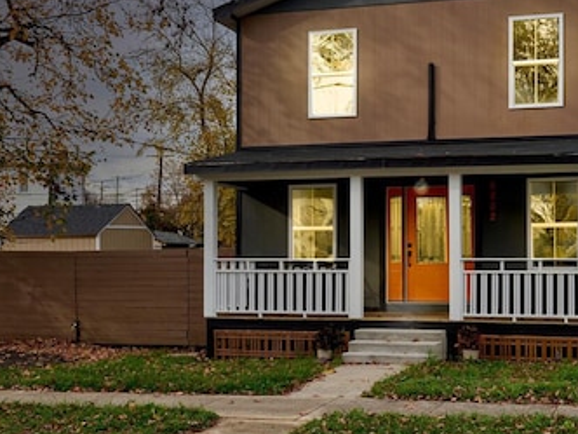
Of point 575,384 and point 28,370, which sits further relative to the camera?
point 28,370

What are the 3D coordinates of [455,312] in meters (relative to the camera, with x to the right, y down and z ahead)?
(2.73, 1.58, 14.08)

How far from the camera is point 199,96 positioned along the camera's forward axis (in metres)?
34.5

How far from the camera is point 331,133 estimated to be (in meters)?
16.6

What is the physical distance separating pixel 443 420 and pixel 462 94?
821cm

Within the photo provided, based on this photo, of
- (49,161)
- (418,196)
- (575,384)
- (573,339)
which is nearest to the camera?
(575,384)

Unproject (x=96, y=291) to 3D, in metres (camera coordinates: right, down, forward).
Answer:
(-3.85, 1.52, 18.11)

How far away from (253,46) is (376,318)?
6.14m

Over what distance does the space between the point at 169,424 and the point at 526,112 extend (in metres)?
9.06

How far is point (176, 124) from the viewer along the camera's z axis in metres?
34.2

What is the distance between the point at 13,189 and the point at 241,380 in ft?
37.2

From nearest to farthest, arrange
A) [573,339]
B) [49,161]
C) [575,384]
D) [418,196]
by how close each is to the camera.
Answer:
[575,384], [573,339], [418,196], [49,161]

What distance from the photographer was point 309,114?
1678 centimetres

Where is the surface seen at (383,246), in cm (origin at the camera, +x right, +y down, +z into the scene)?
(179, 56, 1626)

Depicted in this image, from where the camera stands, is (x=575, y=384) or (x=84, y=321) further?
(x=84, y=321)

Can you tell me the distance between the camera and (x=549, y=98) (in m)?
15.1

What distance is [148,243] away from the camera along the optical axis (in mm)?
54333

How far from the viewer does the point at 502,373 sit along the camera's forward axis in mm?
12009

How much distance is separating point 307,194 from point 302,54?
2.69 meters

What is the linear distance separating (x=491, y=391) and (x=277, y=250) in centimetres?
742

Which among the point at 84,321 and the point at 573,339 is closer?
the point at 573,339

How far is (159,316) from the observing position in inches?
689

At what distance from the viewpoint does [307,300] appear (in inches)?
591
